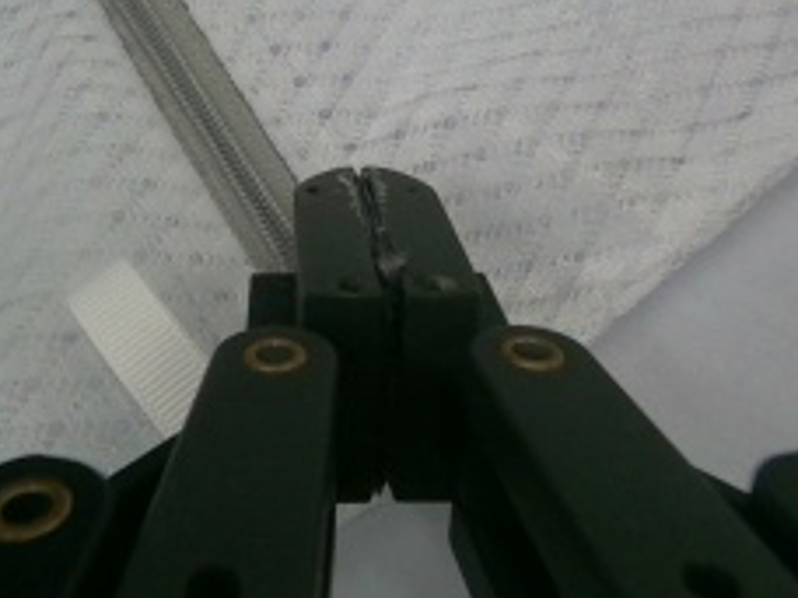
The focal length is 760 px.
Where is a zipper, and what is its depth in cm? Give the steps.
Pixel: (159, 33)
Opposite edges: (123, 44), (183, 8)
Apparent size = √((183 - 123)² + (44 - 8)²) = 70 px
Physical size ≈ 1.3 cm
Distance = focal length · physical size / apparent size = 760 · 1.3 / 70 = 14.1 cm
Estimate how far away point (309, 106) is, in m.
0.125
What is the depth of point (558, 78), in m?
0.121
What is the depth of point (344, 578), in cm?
9.7
